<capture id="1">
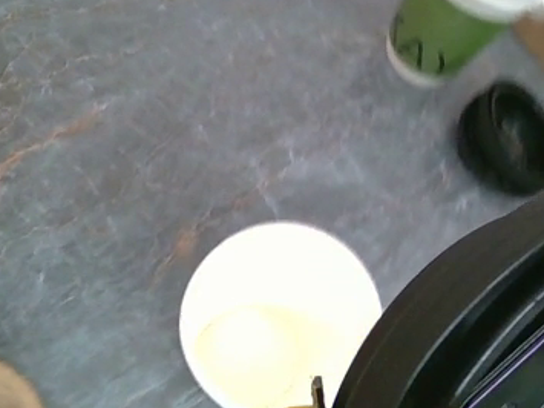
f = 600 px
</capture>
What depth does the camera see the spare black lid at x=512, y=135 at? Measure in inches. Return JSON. {"result_in": 17.3}
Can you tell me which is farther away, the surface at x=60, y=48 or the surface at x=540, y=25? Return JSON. {"result": "surface at x=540, y=25"}
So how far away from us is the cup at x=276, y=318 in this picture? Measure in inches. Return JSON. {"result_in": 14.4}
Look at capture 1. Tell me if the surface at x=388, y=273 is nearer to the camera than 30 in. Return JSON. {"result": true}
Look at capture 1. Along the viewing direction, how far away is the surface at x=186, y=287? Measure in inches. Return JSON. {"result_in": 14.5}
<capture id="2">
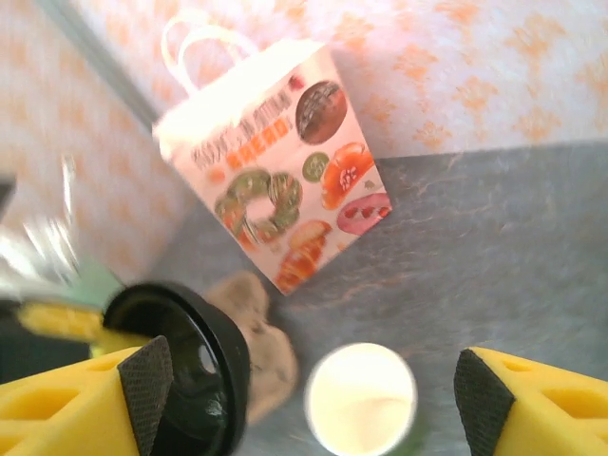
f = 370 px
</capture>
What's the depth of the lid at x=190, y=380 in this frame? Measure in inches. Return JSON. {"result_in": 7.4}
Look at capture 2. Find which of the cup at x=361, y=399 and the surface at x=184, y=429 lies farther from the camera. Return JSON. {"result": "cup at x=361, y=399"}
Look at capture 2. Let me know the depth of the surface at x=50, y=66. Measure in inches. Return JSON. {"result_in": 26.0}
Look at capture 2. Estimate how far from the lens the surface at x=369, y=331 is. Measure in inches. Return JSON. {"result_in": 17.7}
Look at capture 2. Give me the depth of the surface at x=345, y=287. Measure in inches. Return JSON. {"result_in": 20.0}
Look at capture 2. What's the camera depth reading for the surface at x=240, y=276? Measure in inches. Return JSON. {"result_in": 21.5}
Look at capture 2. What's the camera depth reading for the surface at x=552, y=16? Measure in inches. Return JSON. {"result_in": 16.2}
